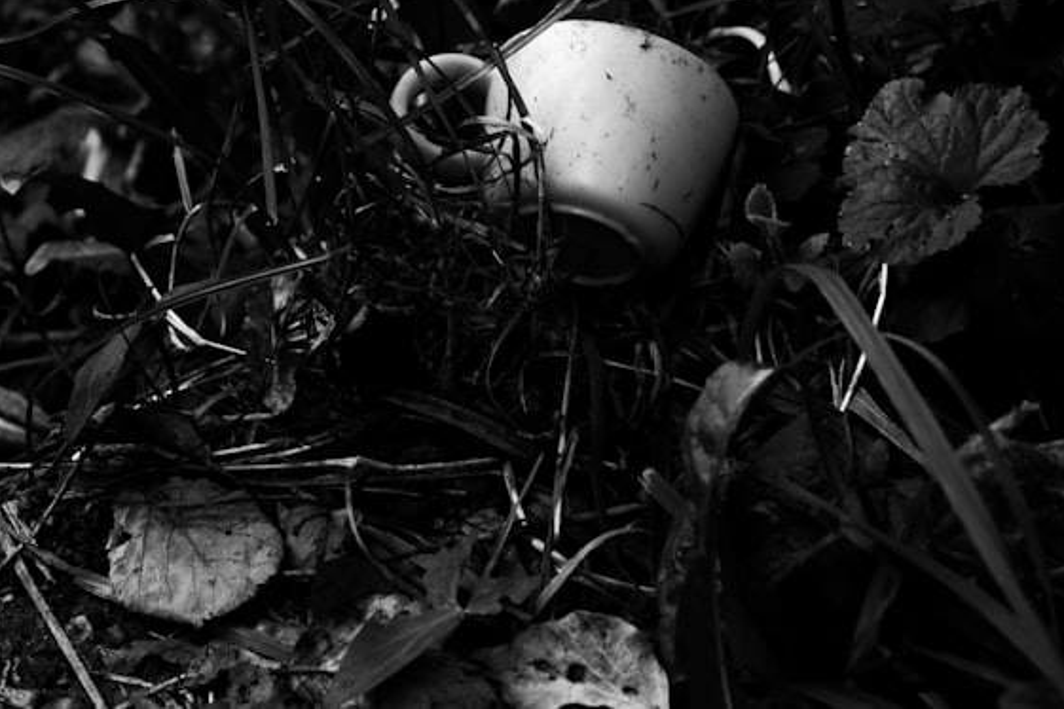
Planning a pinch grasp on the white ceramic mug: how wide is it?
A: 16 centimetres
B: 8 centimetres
B
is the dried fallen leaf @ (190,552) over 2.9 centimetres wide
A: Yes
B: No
A
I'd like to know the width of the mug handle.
3 centimetres
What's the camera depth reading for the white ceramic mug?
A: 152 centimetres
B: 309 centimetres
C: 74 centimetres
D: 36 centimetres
C
